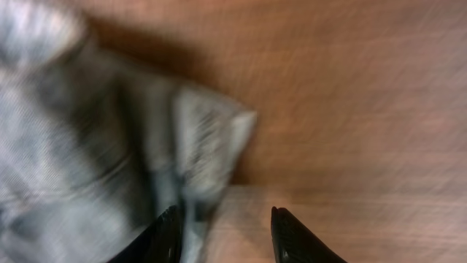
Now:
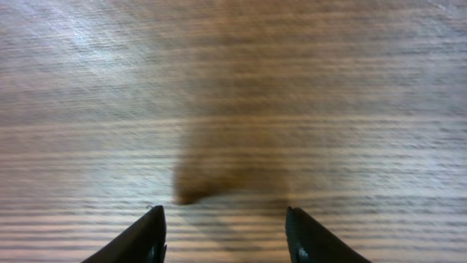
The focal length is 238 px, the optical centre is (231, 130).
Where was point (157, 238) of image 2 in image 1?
on the gripper
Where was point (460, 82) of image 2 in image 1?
out of view
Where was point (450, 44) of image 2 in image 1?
out of view
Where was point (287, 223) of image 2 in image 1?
on the gripper
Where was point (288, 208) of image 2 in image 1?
on the gripper
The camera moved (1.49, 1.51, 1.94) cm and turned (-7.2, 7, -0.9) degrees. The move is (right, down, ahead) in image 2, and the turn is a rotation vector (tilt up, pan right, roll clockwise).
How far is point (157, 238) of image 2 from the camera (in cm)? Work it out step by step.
In image 1: it moves with the camera, so can't triangulate
Estimated depth ≈ 8.2 cm
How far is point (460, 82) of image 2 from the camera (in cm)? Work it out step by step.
In image 1: out of view, so can't triangulate
Estimated depth ≈ 7.7 cm
